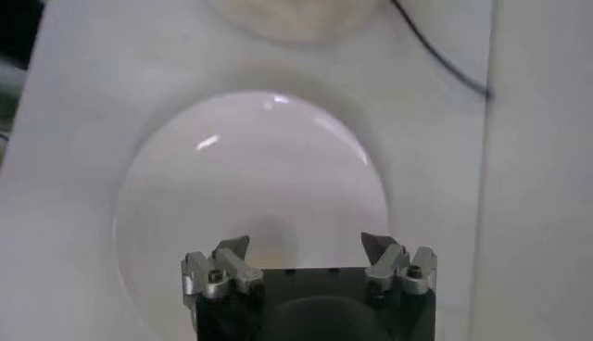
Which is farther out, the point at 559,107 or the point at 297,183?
The point at 559,107 is the more distant one.
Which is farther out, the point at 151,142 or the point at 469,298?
The point at 469,298 is the more distant one.
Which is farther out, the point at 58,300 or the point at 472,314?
The point at 472,314 is the more distant one.
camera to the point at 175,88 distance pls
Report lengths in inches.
Estimated at 14.8 in.
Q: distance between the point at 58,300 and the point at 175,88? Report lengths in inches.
Somewhere around 10.7 in.
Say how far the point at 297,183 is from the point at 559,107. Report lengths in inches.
Approximately 17.4 in.
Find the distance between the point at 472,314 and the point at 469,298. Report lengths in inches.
It's about 0.9 in.
